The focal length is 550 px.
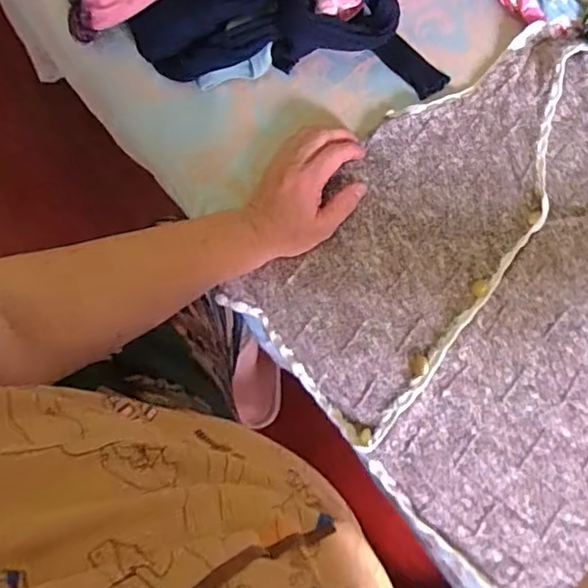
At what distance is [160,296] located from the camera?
0.501m

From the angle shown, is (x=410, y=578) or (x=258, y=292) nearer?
(x=258, y=292)

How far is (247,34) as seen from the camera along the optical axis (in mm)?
577

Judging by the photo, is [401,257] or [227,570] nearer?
[227,570]

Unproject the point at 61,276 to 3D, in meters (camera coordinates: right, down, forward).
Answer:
(-0.168, -0.020, 0.460)

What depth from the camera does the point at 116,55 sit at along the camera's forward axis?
1109 millimetres

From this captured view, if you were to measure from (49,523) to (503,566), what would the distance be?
1.191ft

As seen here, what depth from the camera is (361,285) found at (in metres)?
0.537

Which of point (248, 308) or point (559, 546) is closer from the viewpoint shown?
point (559, 546)

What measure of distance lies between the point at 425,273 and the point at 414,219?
0.183 ft

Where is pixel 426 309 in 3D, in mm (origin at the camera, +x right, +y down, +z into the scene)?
(128, 12, 514)

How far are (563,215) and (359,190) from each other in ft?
0.668

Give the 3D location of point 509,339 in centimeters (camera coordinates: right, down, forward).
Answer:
(19.9, 3.9, 48.9)

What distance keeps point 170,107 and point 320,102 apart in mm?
167

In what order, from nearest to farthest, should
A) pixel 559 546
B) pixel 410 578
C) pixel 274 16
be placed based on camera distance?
pixel 559 546 < pixel 274 16 < pixel 410 578

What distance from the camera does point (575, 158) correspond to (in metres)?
0.506

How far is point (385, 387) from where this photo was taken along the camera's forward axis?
0.519 m

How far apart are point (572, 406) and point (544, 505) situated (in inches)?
3.28

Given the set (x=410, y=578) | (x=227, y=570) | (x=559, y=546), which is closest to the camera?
(x=227, y=570)

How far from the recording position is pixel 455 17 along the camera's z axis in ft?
1.881

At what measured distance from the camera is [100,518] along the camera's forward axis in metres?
0.291

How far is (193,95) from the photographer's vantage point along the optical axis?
2.039 ft

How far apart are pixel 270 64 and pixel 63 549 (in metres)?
0.485
